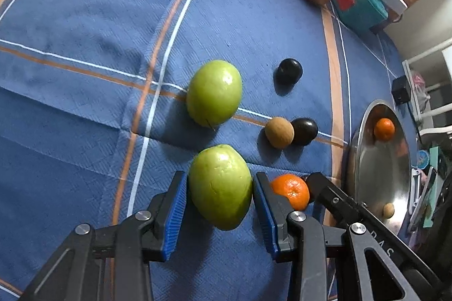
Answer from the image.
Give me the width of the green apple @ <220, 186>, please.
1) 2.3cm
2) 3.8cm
2
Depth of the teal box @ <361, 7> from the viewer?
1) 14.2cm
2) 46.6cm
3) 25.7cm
3
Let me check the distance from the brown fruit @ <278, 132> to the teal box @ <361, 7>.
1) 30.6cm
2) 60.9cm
1
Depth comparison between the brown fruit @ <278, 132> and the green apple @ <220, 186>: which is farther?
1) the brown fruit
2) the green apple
1
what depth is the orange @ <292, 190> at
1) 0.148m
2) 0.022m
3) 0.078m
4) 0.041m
1
